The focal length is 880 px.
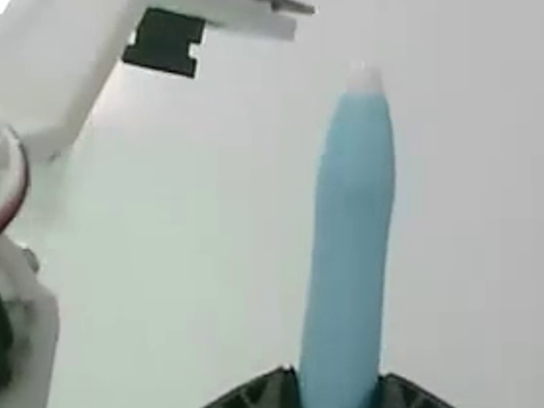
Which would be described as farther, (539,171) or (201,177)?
(201,177)

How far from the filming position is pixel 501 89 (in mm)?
471

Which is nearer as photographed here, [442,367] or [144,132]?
[442,367]

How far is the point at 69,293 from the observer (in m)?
0.663

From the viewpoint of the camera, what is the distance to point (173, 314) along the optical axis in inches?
23.50

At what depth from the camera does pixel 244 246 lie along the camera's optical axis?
560 mm

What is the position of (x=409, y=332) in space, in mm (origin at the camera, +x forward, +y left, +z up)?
(494, -77, -73)

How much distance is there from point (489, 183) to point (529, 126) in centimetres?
3.7

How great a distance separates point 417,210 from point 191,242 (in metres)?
0.164

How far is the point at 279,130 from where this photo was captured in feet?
1.804

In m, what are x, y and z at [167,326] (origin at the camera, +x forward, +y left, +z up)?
(0.601, 0.068, -0.081)

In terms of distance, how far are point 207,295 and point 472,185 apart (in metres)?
0.197

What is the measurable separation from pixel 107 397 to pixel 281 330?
0.157 meters

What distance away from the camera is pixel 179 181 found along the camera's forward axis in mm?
592

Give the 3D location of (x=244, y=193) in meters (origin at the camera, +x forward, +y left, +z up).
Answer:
(0.560, 0.017, 0.007)

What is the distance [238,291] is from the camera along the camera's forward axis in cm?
56.5

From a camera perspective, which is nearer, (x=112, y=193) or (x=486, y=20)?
(x=486, y=20)

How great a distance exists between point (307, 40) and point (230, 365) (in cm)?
21.1

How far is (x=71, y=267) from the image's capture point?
65.8cm

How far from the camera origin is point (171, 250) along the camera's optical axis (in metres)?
0.597

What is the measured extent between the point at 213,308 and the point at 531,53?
0.844 feet
